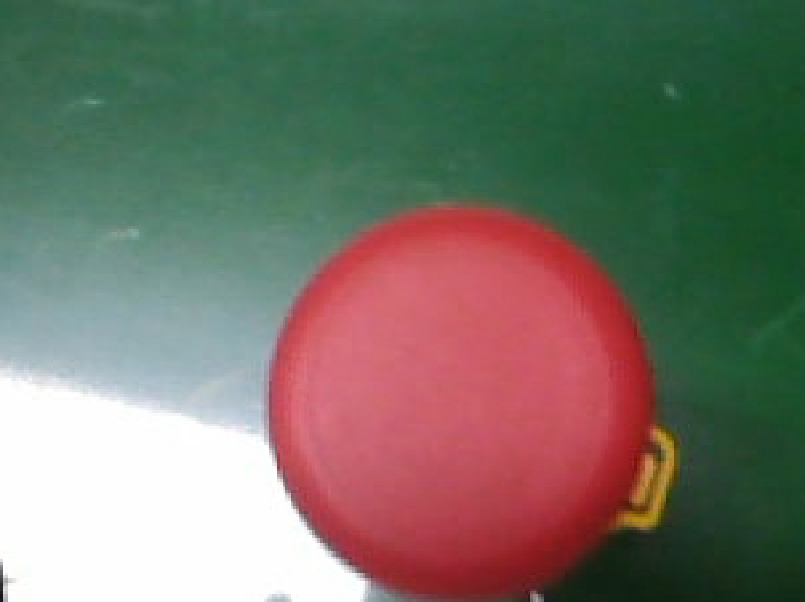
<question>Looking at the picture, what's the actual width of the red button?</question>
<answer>3.1 centimetres.</answer>
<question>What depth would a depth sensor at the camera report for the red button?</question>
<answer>10.6 centimetres.</answer>
